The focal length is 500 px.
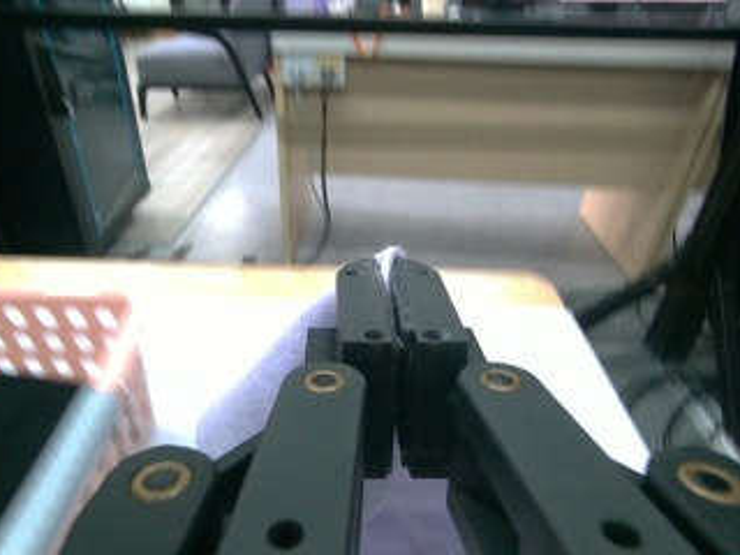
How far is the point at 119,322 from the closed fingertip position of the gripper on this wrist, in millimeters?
180

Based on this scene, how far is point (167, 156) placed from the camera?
2.62m

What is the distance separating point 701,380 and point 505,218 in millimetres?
1011

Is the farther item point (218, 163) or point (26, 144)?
point (218, 163)

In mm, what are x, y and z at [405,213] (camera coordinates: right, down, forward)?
(150, -273, 2172)

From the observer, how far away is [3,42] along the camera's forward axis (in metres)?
1.15

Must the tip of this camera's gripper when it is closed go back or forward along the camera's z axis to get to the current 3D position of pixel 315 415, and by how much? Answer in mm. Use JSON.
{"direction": "back", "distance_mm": 49}

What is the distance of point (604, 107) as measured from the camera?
1439mm

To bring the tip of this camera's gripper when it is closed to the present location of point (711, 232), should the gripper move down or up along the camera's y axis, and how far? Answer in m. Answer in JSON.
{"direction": "up", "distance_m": 0.107}

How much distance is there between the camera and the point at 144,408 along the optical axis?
0.25 meters

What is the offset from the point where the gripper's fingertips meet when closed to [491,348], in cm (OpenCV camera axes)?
(7.7, 4.1, 22.7)

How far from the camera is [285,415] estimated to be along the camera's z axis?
6.3 cm

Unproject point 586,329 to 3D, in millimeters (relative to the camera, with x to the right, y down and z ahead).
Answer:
(577, 140, 1378)

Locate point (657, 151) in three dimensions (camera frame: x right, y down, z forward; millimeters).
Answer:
(840, -370, 1510)

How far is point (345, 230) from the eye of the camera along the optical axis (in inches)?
80.05

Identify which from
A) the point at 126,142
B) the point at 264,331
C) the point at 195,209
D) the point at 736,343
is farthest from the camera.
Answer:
the point at 195,209

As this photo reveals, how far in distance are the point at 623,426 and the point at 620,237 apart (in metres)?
1.72

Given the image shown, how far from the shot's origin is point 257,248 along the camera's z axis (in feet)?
5.92

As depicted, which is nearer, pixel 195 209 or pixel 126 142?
pixel 126 142

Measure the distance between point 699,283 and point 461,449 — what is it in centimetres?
138.1

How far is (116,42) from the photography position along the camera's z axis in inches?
68.37

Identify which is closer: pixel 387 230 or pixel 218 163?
pixel 387 230

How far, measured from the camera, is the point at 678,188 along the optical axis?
152.5 cm

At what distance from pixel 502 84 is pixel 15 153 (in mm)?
1315

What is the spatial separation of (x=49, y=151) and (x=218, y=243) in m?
0.63

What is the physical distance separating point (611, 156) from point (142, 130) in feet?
8.68

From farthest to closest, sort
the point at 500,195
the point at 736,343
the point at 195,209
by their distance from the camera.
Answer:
the point at 500,195
the point at 195,209
the point at 736,343
